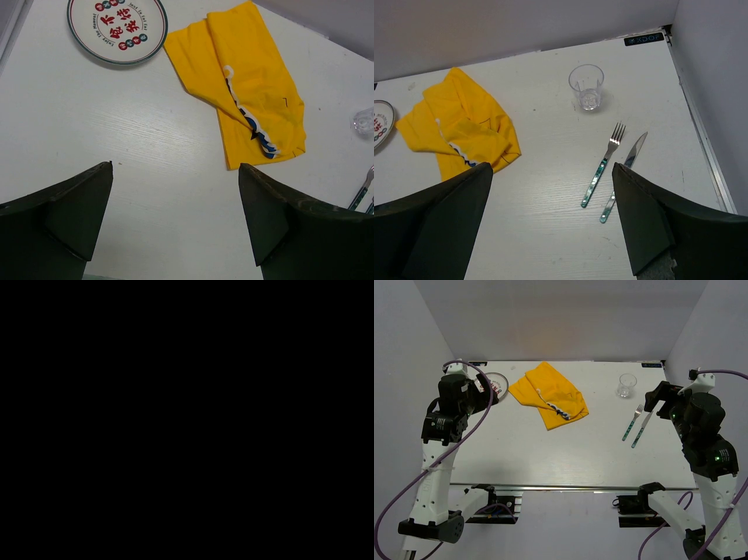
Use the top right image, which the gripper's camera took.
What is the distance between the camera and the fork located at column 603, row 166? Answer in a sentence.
The distance from the camera to the fork located at column 603, row 166 is 20.6 inches.
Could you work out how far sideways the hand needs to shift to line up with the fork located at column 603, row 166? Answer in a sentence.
The arm's lateral step to align the jaws with the fork located at column 603, row 166 is 4.0 inches right.
